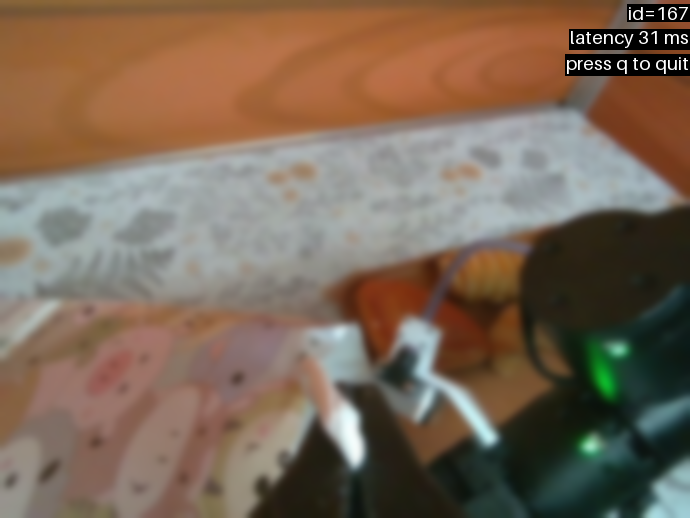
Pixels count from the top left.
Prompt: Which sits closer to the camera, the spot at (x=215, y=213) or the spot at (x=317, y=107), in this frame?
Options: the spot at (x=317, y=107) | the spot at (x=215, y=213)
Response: the spot at (x=215, y=213)

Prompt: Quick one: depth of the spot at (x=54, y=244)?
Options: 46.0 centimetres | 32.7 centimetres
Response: 46.0 centimetres

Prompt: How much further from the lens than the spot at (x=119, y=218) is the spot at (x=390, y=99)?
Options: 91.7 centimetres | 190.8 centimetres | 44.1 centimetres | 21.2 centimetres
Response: 21.2 centimetres

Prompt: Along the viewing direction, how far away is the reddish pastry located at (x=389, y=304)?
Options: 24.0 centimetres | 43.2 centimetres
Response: 43.2 centimetres

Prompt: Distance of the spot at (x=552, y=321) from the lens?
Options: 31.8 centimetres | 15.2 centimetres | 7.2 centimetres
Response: 15.2 centimetres

